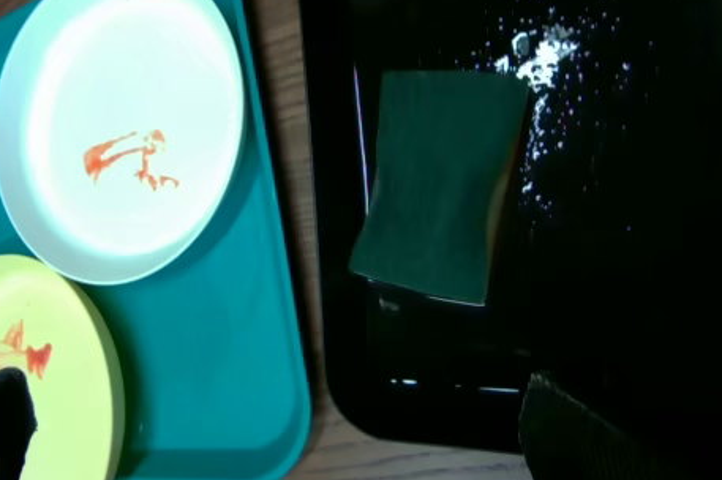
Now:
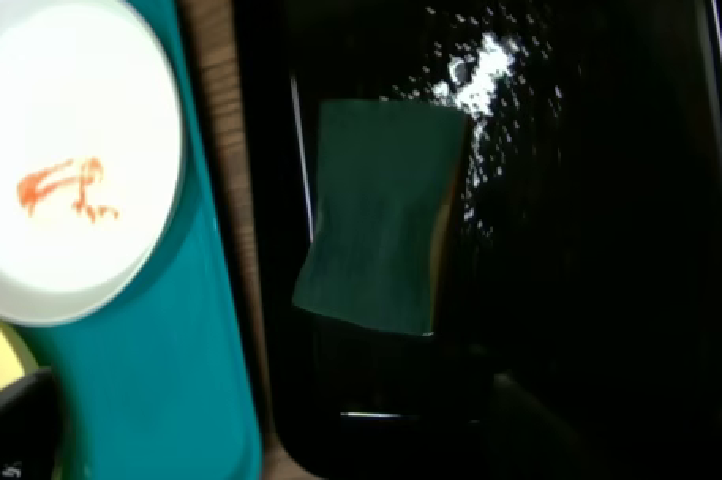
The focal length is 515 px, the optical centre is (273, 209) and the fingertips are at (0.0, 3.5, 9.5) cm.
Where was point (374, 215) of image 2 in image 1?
[432, 183]
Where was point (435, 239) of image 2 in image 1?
[492, 209]
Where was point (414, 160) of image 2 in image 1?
[474, 129]
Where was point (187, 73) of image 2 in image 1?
[249, 47]
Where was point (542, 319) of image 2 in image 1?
[600, 294]
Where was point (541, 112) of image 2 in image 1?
[606, 87]
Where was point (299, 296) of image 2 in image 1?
[355, 261]
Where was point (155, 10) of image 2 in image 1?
out of view
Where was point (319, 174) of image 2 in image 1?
[379, 143]
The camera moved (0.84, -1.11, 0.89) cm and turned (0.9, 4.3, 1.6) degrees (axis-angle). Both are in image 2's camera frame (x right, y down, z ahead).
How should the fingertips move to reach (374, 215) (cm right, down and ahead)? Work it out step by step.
In image 1: (432, 183)
Lens distortion: small
With the camera's turn undone = (432, 183) rotated by (-0.9, -4.3, -1.6) degrees = (390, 188)
Parallax in y = 188 − 215 = -27 px
Pixels from centre = 188 − 209 = -21 px
Depth = (focal length × move down − pixels from centre × move ahead) / parallax = (515 × (-1.11) − (-21) × 0.89) / (-27) = (-571.65 − (-18.69)) / (-27) = -552.96 / (-27) = 20.5 cm
Right of the camera = (x − centre x) × depth / focal length = (374 − 273) × 20.5 / 515 = 4.0 cm
Down from the camera = (y − centre y) × depth / focal length = (215 − 209) × 20.5 / 515 = 0.2 cm
Offset = (right, down, depth) − fingertips = (4.0, 0.2, 20.5) − (0.0, 3.5, 9.5) = (4.0, -3.3, 11.0) cm
Would the fingertips close on that exact spot? no
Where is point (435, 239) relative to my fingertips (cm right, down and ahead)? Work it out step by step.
In image 1: (492, 209)
Lens distortion: small
With the camera's turn undone = (492, 209) rotated by (-0.9, -4.3, -1.6) degrees = (448, 212)
Parallax in y = 212 − 239 = -27 px
Pixels from centre = 212 − 209 = 3 px
Depth = (focal length × move down − pixels from centre × move ahead) / parallax = (515 × (-1.11) − 3 × 0.89) / (-27) = (-571.65 − 2.67) / (-27) = -574.32 / (-27) = 21.3 cm
Right of the camera = (x − centre x) × depth / focal length = (435 − 273) × 21.3 / 515 = 6.7 cm
Down from the camera = (y − centre y) × depth / focal length = (239 − 209) × 21.3 / 515 = 1.2 cm
Offset = (right, down, depth) − fingertips = (6.7, 1.2, 21.3) − (0.0, 3.5, 9.5) = (6.7, -2.3, 11.8) cm
Would the fingertips close on that exact spot? no
